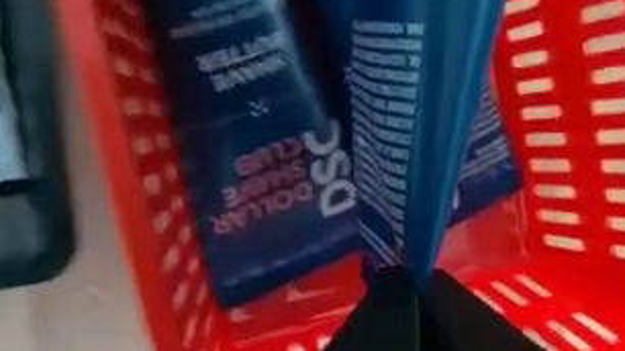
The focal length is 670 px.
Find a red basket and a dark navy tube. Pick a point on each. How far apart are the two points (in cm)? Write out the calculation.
Red basket: at (593, 258), depth ≈ 16.7 cm
Dark navy tube: at (266, 160), depth ≈ 14.7 cm
Gap in the image plane ≈ 8.3 cm
Depth gap = 16.7 - 14.7 = 2.0 cm
Straight-line distance = √(gap in the image plane² + depth gap²) = √(8.3² + 2.0²) = 8.5 cm
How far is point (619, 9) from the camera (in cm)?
14.2
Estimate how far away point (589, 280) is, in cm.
16.7
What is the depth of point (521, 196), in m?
0.18
